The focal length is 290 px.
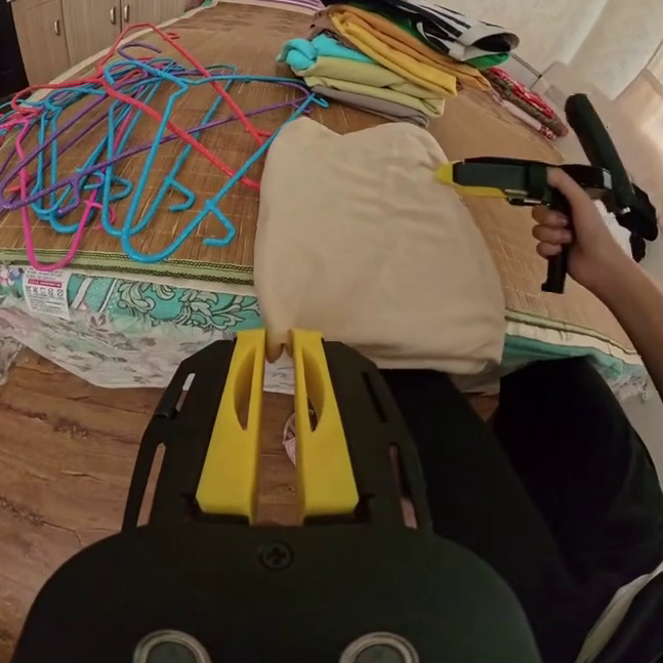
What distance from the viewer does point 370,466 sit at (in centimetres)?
7.1

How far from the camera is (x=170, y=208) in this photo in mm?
225

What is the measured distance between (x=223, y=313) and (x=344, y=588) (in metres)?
0.216

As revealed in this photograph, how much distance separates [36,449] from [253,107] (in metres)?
0.999

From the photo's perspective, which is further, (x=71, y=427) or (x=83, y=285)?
(x=71, y=427)

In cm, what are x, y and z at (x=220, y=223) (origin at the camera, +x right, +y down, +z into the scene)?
(-9.8, -9.8, 23.7)

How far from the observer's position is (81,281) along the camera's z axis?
182mm

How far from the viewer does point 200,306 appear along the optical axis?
21.8 centimetres

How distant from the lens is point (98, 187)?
196 mm

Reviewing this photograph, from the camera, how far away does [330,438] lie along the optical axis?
77 millimetres

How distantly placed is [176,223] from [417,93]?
515mm

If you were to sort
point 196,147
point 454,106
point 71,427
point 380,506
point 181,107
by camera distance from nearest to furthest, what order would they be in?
1. point 380,506
2. point 196,147
3. point 181,107
4. point 71,427
5. point 454,106

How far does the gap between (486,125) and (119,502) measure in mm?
1653

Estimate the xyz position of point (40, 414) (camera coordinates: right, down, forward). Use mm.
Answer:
(-820, 245, 523)

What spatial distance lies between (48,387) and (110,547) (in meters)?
0.937

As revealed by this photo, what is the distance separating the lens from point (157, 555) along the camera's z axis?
0.039 m

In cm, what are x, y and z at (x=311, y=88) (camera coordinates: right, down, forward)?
(-1.8, -44.0, 41.5)

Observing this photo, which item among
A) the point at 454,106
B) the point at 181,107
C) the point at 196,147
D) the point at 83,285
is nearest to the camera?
the point at 83,285

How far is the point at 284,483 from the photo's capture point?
698 millimetres

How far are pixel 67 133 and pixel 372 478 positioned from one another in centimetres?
50.5

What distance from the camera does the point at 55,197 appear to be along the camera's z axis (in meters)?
0.183

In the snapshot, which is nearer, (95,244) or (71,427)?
(95,244)
